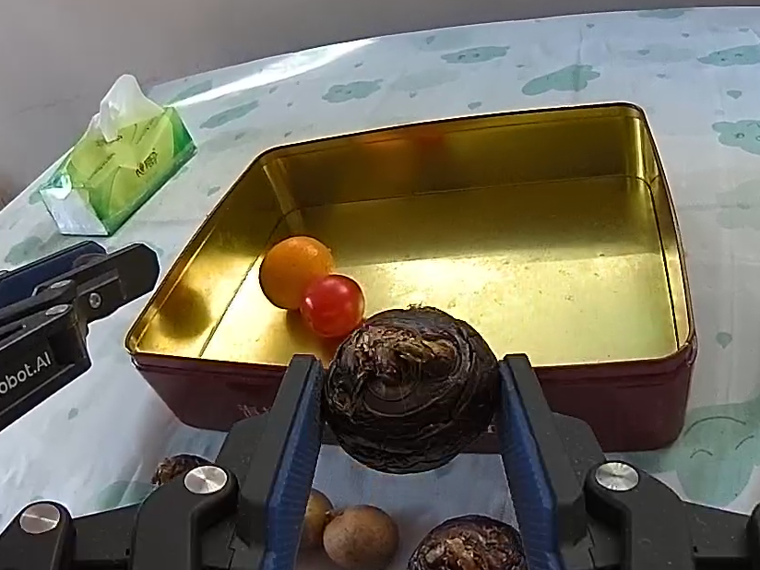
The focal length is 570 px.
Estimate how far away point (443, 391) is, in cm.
10.6
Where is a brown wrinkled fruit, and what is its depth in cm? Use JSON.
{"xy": [362, 537], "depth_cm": 16.6}
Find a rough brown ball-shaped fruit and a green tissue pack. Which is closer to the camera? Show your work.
Rough brown ball-shaped fruit: at (412, 391), depth ~ 10.6 cm
Green tissue pack: at (136, 142), depth ~ 46.3 cm
Depths: 10.6 < 46.3
Closer to the camera: rough brown ball-shaped fruit
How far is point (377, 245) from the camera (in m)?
0.327
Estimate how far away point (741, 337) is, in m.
0.206
